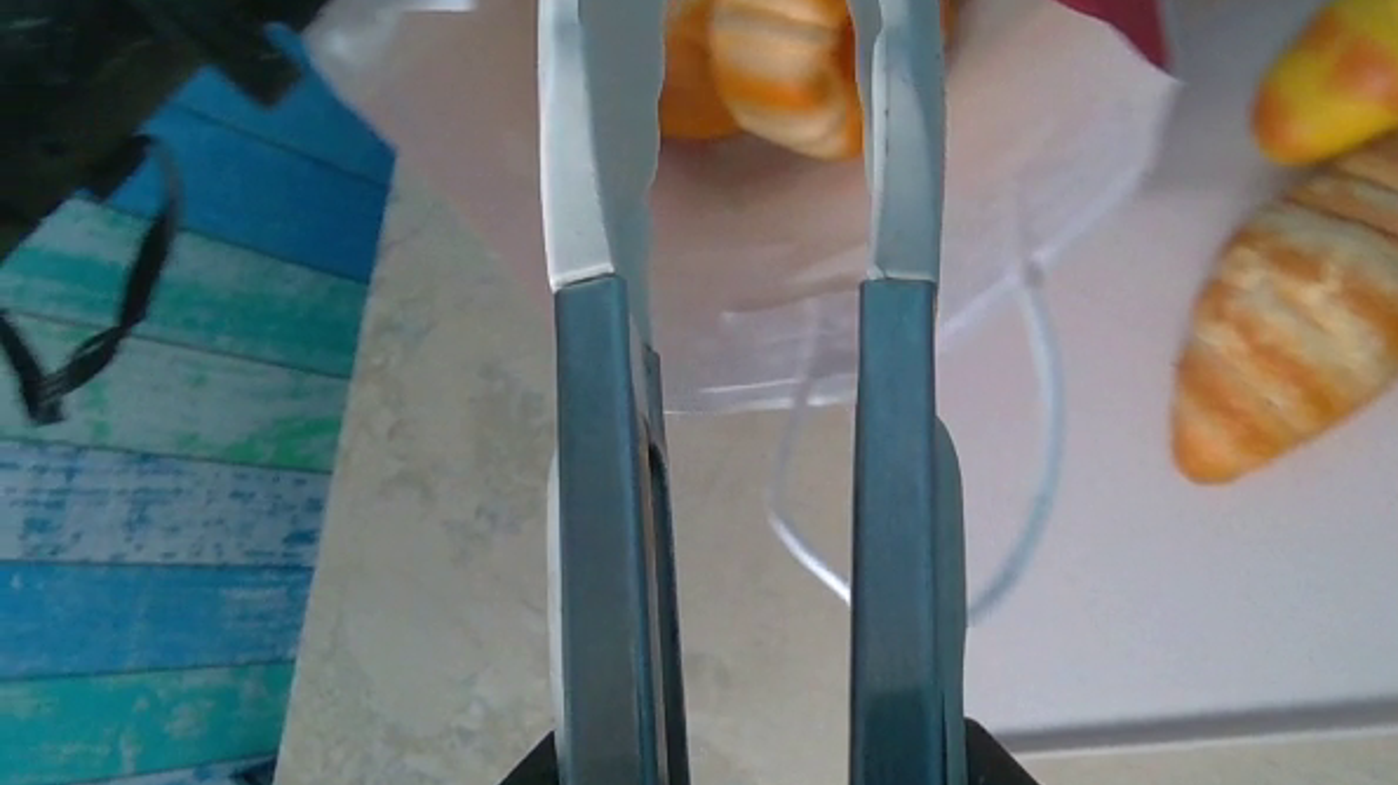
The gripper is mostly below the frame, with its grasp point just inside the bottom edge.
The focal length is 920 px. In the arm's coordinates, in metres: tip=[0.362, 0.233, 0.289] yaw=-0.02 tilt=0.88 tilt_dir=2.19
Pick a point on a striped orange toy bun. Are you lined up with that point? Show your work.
Striped orange toy bun: pixel (764, 24)
Where the gripper would land if lowered straight down: (766, 766)
Error right in the image ≈ -0.115 m
Error up in the image ≈ 0.227 m
Image right, in the arm's axes = (cos(yaw), sin(yaw)) = (cos(-0.02), sin(-0.02)) = (1.000, -0.020)
Image up, in the arm's axes = (-sin(yaw), cos(yaw)) = (0.020, 1.000)
Move = error right * image right + error up * image up = -0.115 * (1.000, -0.020) + 0.227 * (0.020, 1.000) = (-0.110, 0.229) m
Goal = tip + move = (0.362, 0.233) + (-0.110, 0.229) = (0.252, 0.462) m
Length of the move = sqrt((-0.110)^2 + 0.229^2) = 0.254 m
Lined up (within 0.02 m)? 0.254 >= 0.02, so no
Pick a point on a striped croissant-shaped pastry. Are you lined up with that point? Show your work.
Striped croissant-shaped pastry: pixel (1316, 330)
Where the gripper would land if lowered straight down: (766, 766)
Error right in the image ≈ 0.036 m
Error up in the image ≈ 0.101 m
Image right, in the arm's axes = (cos(yaw), sin(yaw)) = (cos(-0.02), sin(-0.02)) = (1.000, -0.020)
Image up, in the arm's axes = (-sin(yaw), cos(yaw)) = (0.020, 1.000)
Move = error right * image right + error up * image up = 0.036 * (1.000, -0.020) + 0.101 * (0.020, 1.000) = (0.038, 0.100) m
Goal = tip + move = (0.362, 0.233) + (0.038, 0.100) = (0.400, 0.333) m
Length of the move = sqrt(0.038^2 + 0.100^2) = 0.107 m
Lined up (within 0.02 m)? 0.107 >= 0.02, so no
